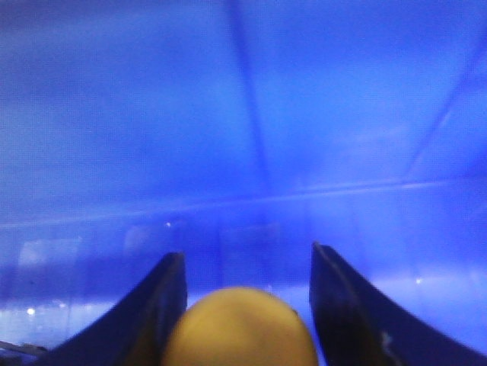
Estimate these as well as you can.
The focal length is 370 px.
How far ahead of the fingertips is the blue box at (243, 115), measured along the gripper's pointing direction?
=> Roughly 1.3 inches
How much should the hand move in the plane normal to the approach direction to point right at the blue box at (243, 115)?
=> Left 0.1 inches, then up 1.7 inches
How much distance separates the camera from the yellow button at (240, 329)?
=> Roughly 3.7 inches
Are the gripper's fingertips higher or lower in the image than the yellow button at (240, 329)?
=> Higher
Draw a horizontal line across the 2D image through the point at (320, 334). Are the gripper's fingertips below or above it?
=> Above
